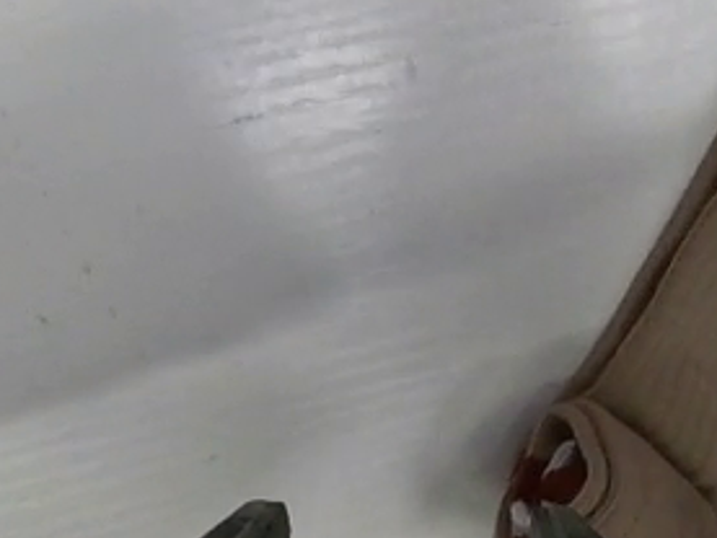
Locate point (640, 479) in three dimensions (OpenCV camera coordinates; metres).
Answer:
(0.055, 0.041, 0.191)

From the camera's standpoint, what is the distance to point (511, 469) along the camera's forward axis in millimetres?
211

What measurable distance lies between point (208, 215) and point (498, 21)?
5.6 centimetres

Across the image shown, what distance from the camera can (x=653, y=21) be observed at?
17.9 centimetres

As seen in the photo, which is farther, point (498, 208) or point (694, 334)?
point (694, 334)

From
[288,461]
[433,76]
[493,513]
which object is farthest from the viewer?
[493,513]

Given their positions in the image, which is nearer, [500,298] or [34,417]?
[34,417]

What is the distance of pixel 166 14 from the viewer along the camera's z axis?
0.152m

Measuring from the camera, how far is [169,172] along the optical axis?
161 mm

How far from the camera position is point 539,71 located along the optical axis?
0.576 ft

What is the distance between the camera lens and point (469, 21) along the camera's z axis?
0.168 m

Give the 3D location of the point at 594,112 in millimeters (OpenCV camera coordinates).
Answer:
(42, -28, 182)

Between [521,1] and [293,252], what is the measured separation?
0.181ft

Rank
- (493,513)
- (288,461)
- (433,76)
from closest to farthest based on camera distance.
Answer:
(433,76) < (288,461) < (493,513)

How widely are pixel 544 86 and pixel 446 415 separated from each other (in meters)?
0.066

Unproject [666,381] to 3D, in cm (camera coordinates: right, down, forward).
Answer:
(6.5, 2.4, 20.8)

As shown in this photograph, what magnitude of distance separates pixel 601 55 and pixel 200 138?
7.0cm

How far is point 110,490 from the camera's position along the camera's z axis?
180 millimetres

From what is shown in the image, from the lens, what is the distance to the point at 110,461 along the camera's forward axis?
0.585 feet

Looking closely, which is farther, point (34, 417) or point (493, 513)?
point (493, 513)

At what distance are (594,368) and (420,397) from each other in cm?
3.8

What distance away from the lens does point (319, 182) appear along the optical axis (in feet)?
0.559

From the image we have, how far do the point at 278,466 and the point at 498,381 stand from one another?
0.153ft
